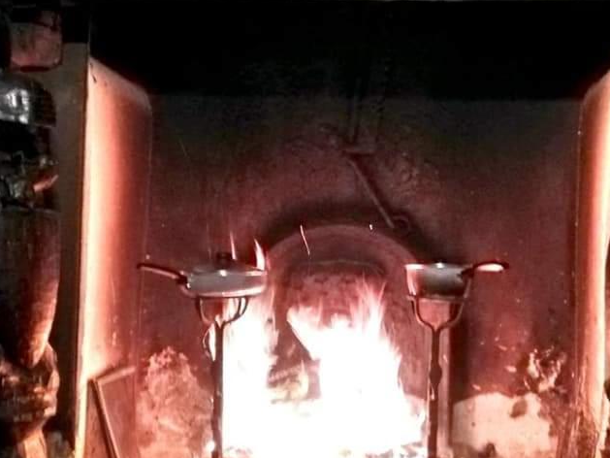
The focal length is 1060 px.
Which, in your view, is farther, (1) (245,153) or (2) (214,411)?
(1) (245,153)

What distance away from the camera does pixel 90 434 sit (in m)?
2.29

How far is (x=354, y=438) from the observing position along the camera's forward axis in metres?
2.50

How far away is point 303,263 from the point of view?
257cm

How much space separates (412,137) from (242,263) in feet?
1.68

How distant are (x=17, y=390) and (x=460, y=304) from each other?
89cm

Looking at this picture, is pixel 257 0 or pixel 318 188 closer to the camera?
pixel 257 0

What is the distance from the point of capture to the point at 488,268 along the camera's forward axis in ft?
7.03

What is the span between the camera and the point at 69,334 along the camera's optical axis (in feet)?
7.23

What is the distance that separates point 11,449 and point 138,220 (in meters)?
0.72

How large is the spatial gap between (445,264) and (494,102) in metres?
0.53

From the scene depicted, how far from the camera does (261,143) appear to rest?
260 cm

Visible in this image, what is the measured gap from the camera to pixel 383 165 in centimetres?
259

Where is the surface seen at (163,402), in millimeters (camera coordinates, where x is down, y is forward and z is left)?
(420, 2576, 343)

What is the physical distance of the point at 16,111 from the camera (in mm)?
2044

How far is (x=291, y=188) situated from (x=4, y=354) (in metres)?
0.86

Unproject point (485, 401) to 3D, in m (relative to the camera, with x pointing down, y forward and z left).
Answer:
(0.42, 2.55, -0.44)

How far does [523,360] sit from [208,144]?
926 mm

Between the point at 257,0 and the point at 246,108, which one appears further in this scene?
the point at 246,108

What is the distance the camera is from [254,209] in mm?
2613

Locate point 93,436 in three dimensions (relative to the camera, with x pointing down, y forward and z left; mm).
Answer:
(450, 2310, 459)
